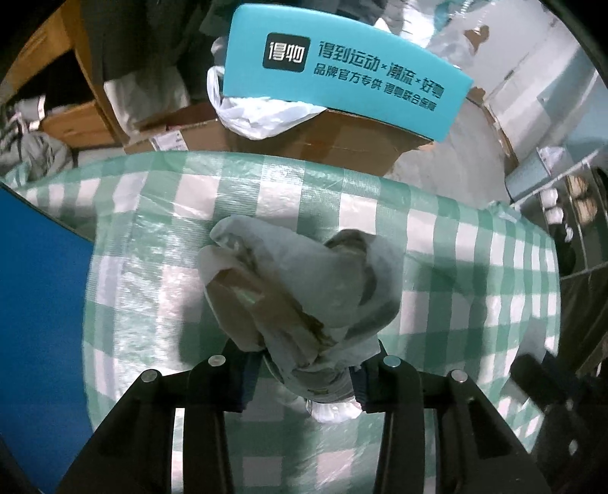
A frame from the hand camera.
Which is closer: the brown cardboard box near (341, 141), point (298, 217)?

point (298, 217)

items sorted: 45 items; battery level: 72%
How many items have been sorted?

So far, 45 items have been sorted.

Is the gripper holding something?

Yes, it is.

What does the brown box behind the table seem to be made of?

Cardboard

How far is point (477, 379) from where the picture was taken? Measure in centimeters. Number only.

17.4

Order the spot near (258, 114) and point (119, 262) by distance to the camera: which is closest?

point (119, 262)

Identify whichever of point (290, 317) and the green-and-white checked plastic table cover near (456, 266) lies farther from the camera.

green-and-white checked plastic table cover near (456, 266)

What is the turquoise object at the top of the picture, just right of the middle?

It is a turquoise box with Chinese writing on it.

